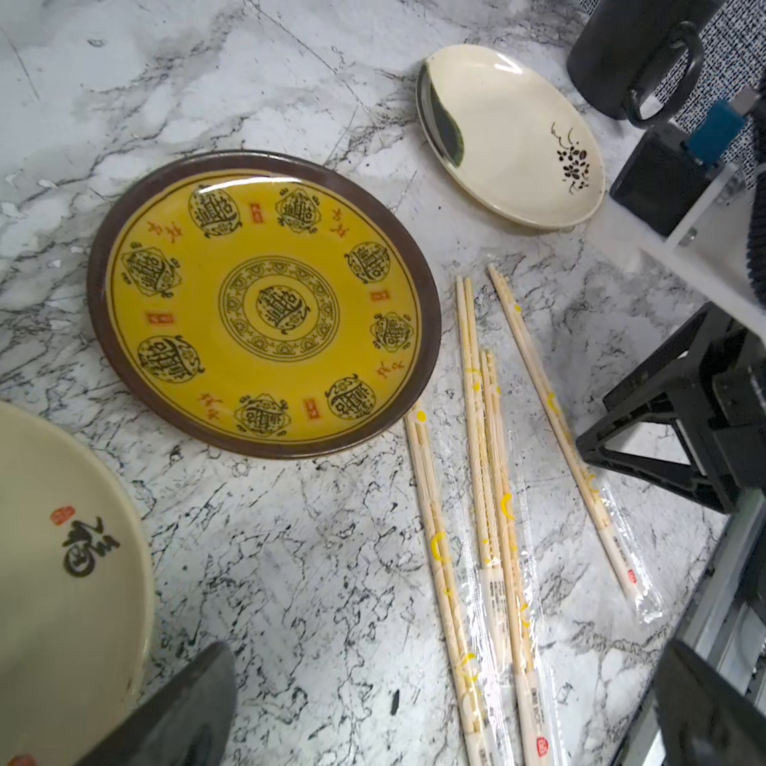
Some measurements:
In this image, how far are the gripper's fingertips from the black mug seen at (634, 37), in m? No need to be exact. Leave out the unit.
0.43
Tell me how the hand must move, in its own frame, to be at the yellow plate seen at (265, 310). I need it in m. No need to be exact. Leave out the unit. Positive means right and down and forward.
[-0.08, -0.03, 0.14]
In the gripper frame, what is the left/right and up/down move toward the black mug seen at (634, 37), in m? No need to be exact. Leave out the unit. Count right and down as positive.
[0.15, -0.17]
